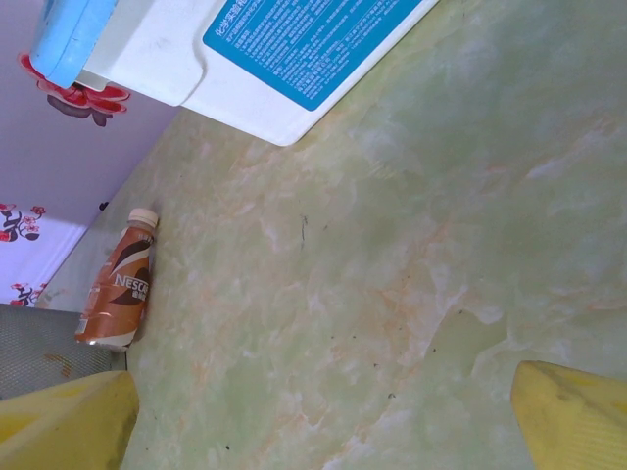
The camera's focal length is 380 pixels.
Input: Would you say the orange-brown bottle is farther from the viewer than the blue sticker, or closer to the viewer?
Output: farther
Input: With respect to the picture, does the orange-brown bottle head down or up to reach the blue sticker?
Output: up
Input: If the orange-brown bottle is your reference, is the light-blue lid up or down in this image?
Output: up
Input: quick one: does the blue sticker move right or left to get to the orange-brown bottle?
Output: left
Input: From the camera's point of view, does the orange-brown bottle need to move closer or farther to get to the light-blue lid?
Output: closer
